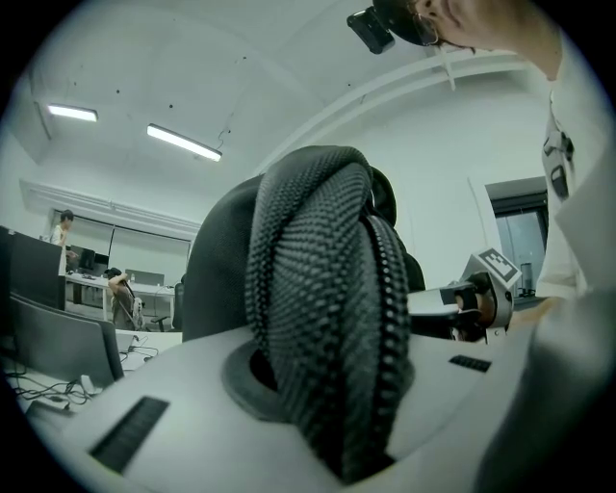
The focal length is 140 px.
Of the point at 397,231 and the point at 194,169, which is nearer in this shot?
the point at 397,231

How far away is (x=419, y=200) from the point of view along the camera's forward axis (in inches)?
37.39

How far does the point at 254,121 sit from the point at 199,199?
73.61 inches

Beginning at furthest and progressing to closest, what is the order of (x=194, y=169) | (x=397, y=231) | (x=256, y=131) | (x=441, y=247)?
(x=194, y=169), (x=256, y=131), (x=397, y=231), (x=441, y=247)

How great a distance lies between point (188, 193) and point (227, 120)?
1625mm

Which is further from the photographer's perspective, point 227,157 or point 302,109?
point 227,157

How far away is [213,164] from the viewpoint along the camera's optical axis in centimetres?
231.2

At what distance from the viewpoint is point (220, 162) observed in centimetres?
234.5

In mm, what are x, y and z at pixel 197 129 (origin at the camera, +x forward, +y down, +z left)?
(1625, -1867, 1806)

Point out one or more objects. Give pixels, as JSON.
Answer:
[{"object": "padded mesh shoulder strap", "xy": [322, 328]}]

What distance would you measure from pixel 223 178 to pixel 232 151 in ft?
2.448

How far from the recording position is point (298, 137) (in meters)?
1.469

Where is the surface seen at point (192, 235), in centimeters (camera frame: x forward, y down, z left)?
(246.9, -18.9, 237.5)

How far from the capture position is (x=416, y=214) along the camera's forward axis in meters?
0.957

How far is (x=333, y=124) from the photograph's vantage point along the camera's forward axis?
1278 millimetres

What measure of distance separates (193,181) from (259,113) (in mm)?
1935

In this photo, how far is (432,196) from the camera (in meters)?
0.879

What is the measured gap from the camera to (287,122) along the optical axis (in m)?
1.803
